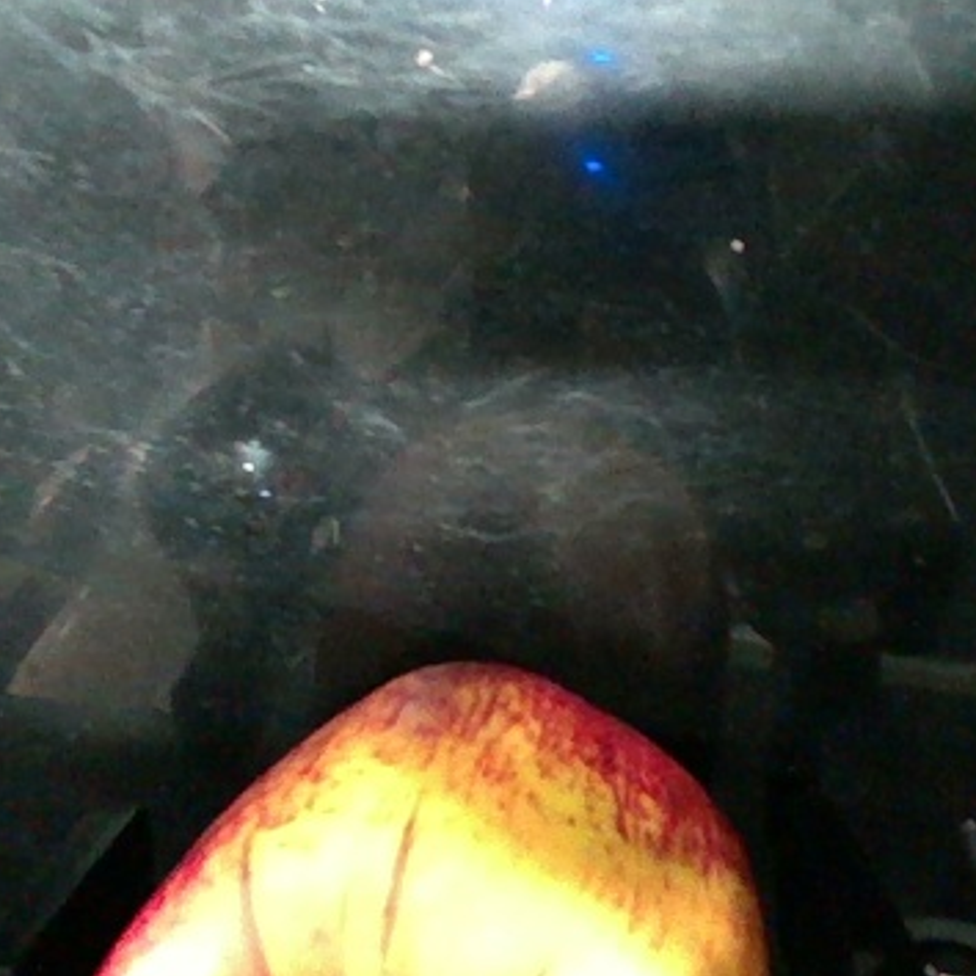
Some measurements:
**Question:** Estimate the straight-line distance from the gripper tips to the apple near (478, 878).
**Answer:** It's 5.9 cm.

